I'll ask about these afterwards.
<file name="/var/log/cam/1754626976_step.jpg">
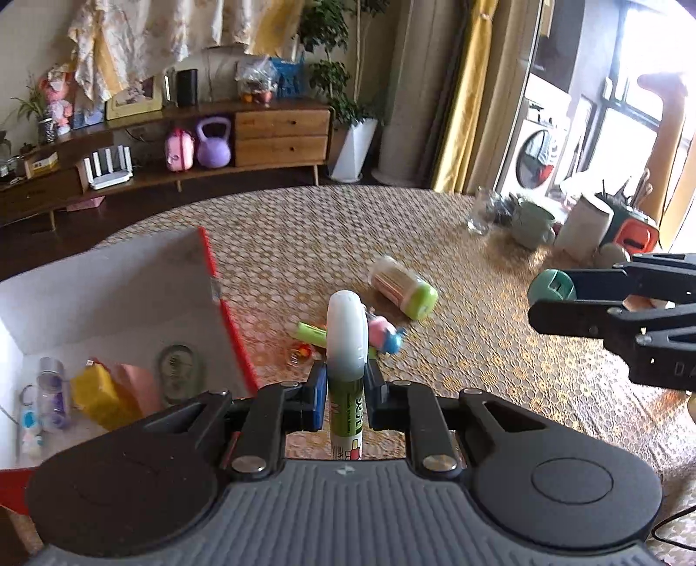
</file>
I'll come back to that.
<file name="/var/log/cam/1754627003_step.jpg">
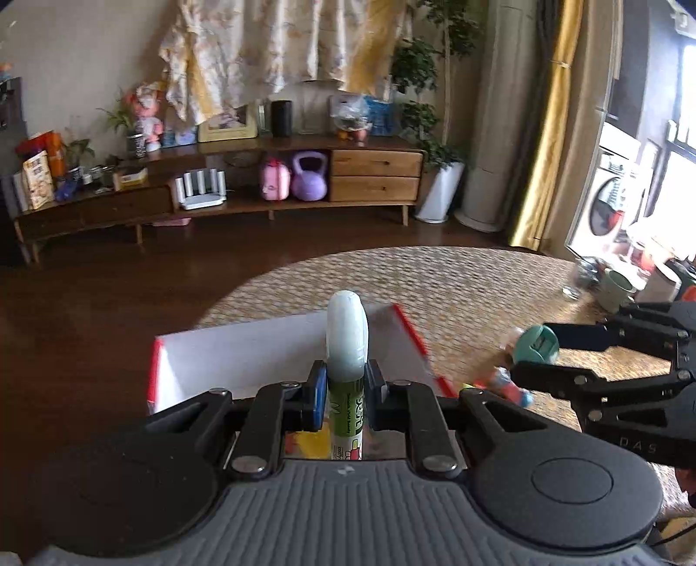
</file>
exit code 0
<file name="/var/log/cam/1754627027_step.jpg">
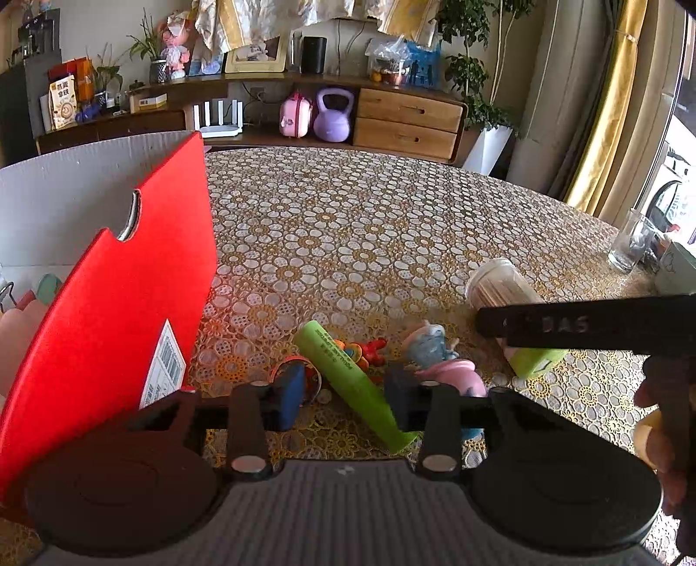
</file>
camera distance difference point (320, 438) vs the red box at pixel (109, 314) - 0.064 m.
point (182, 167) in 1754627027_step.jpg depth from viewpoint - 0.149 m.
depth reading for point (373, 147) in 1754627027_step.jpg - 1.475 m.
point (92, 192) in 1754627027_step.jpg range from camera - 0.182 m.
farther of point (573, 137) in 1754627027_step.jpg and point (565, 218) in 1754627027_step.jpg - Point (573, 137) in 1754627027_step.jpg.
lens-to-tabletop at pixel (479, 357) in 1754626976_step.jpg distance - 0.358 m.
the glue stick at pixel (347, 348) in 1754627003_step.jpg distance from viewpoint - 0.131 m.
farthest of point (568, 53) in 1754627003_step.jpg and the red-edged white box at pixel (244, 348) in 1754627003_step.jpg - Point (568, 53) in 1754627003_step.jpg.
